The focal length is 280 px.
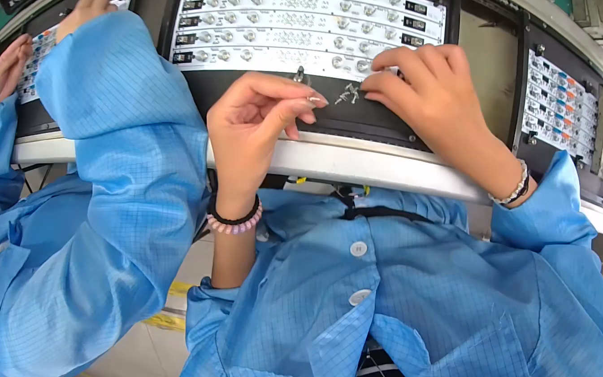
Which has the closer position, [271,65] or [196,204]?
[271,65]

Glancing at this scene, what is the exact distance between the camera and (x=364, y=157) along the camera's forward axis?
27.9 centimetres

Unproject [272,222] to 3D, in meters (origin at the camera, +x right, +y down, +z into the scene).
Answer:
(-0.056, 0.063, 0.518)

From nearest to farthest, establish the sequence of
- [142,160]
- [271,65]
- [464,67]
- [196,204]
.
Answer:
[464,67] → [142,160] → [271,65] → [196,204]

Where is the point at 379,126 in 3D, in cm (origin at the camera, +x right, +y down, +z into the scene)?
(8.0, -6.7, 27.5)

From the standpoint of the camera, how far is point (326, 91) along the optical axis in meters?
0.268

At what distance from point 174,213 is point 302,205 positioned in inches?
9.42

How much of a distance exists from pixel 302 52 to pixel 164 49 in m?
0.155

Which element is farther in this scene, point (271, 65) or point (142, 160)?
point (271, 65)

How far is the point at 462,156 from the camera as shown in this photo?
208 millimetres

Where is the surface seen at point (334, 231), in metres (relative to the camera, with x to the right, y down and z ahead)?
(0.040, 0.052, 0.330)

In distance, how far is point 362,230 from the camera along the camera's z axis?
325 millimetres

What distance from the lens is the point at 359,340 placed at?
0.155 m

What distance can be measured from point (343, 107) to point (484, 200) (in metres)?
0.202

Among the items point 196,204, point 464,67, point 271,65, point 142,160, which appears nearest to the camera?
point 464,67

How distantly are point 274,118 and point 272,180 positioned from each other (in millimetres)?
293

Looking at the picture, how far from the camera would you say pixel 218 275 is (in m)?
0.327

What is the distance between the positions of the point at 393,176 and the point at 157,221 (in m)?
0.245

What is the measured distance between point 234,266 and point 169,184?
0.128 metres

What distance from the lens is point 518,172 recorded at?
0.216 m

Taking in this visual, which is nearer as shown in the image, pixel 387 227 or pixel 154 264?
pixel 154 264

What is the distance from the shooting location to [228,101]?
19.5cm

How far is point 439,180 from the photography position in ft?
0.909
